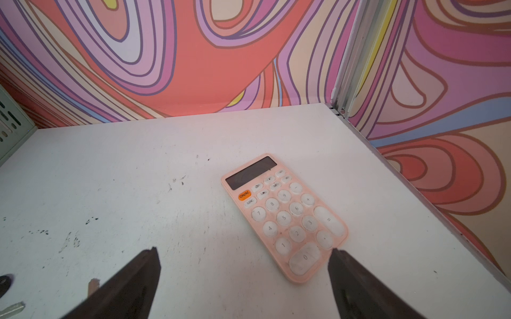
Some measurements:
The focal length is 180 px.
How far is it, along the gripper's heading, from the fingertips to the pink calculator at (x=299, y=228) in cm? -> approx. 8 centimeters
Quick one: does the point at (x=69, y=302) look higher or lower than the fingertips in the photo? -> lower
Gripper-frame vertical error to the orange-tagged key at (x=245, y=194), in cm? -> 5 centimeters down
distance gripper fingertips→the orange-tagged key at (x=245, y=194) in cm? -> approx. 13 centimeters
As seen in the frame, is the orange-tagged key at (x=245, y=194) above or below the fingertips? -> above
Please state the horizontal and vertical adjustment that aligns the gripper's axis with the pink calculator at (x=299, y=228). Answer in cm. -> 6 centimeters to the right, 6 centimeters down
